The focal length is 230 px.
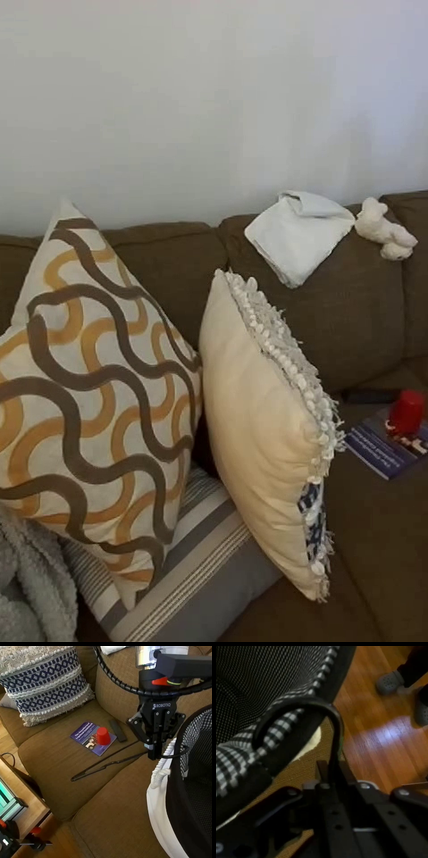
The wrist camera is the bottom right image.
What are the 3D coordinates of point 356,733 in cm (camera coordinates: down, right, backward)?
(-10.3, 19.0, -134.9)

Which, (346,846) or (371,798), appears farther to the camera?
(371,798)

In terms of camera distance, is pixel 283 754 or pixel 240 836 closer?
pixel 240 836

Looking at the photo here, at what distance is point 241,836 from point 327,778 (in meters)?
0.066

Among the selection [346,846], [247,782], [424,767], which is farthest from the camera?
[424,767]

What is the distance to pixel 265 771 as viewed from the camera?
10.9 cm

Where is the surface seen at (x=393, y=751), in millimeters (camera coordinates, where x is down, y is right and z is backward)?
(-3, 405, -1424)

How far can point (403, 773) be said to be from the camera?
4.631 ft

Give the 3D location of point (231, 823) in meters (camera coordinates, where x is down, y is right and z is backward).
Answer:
(0.030, -0.037, -0.093)

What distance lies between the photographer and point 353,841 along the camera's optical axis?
80 mm

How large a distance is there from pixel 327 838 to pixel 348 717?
1297 millimetres

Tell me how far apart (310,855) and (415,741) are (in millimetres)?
1538

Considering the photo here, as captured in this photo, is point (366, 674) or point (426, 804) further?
point (366, 674)

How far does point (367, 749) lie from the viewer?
1352mm

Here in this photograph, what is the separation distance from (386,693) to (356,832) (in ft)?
4.842

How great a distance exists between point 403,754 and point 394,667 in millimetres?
589

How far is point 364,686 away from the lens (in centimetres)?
146.2

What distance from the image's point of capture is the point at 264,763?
0.359 ft

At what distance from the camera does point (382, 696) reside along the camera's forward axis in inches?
59.05

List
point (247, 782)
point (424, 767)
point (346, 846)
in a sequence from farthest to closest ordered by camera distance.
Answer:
point (424, 767) > point (247, 782) > point (346, 846)

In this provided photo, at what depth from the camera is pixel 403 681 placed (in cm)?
150.1

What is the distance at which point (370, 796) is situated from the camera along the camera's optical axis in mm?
121

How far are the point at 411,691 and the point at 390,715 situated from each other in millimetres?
274
